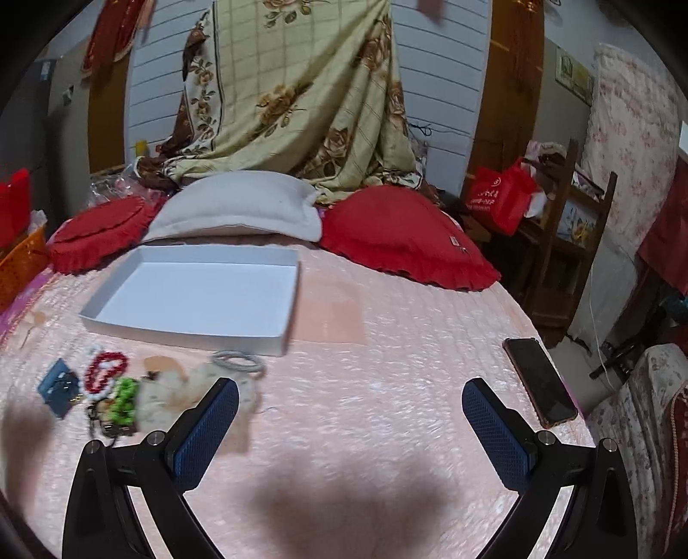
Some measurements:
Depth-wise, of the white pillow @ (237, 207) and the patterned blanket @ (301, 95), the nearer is the white pillow.
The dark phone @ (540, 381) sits 11.6 inches from the camera.
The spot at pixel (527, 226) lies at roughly 34.4 inches from the camera.
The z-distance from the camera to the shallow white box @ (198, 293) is 14.5 inches.
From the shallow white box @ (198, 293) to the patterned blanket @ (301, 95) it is 34.2 inches.
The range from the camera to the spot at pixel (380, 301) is 16.0 inches.
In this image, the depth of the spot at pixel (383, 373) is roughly 11.8 inches.
